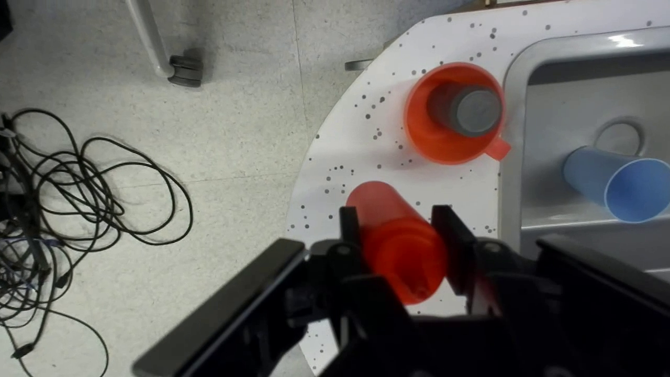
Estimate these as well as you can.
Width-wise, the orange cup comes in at 5.3 centimetres.
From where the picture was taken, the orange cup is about 22.3 centimetres away.
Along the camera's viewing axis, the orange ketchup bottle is 13.6 centimetres out.
